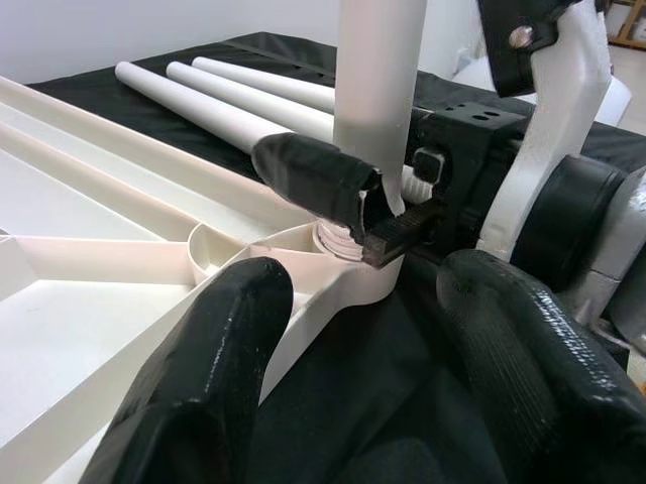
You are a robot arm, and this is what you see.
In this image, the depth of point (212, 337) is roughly 0.064 meters.
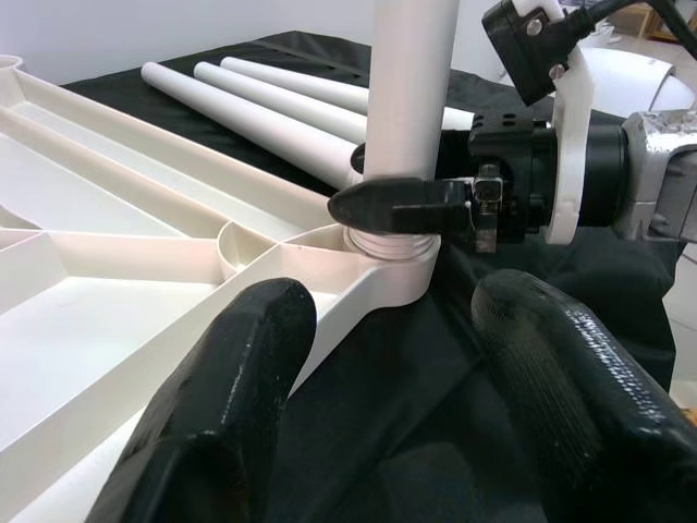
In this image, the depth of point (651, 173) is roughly 0.169 meters.
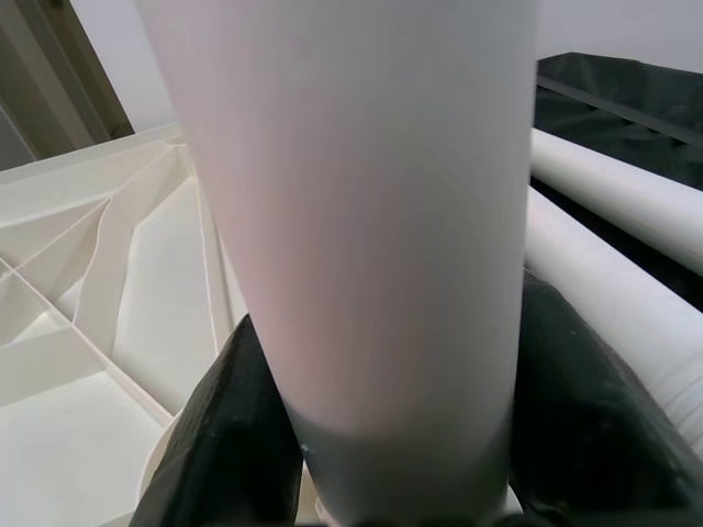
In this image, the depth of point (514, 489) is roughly 0.068 meters.
